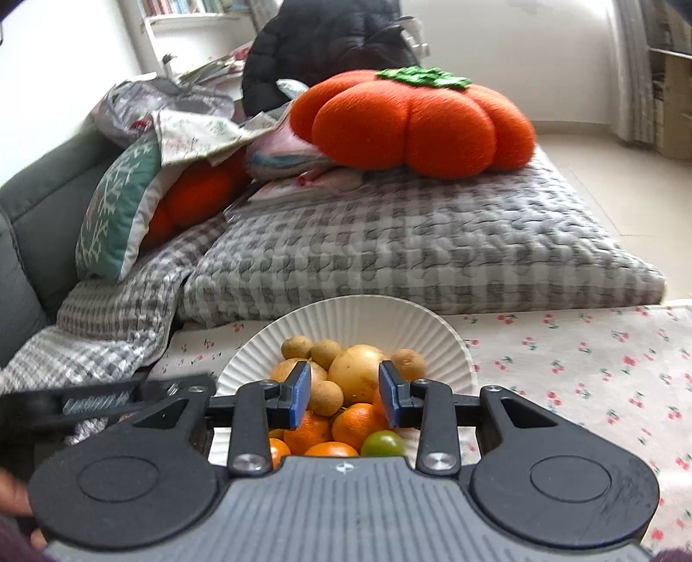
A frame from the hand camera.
Q1. Please give distance of the checked quilt at (411,259) from point (363,276). Tell me briefly.
A1. 2.0 inches

Q2. Compared with the checked quilt at (411,259), is the cherry-print sheet at (584,367) closer to the camera?
A2. yes

Q3. Q: distance between point (234,250) and the cherry-print sheet at (584,367)? Tell me briefly.
A3. Best guess: 16.0 inches.

Q4. what is distance of point (243,183) to the camera
Tell me briefly.
A4. Its depth is about 23.5 inches.

Q5. Next, the distance between point (243,183) and point (565,324). Tell me briefly.
A5. Best guess: 23.3 inches.

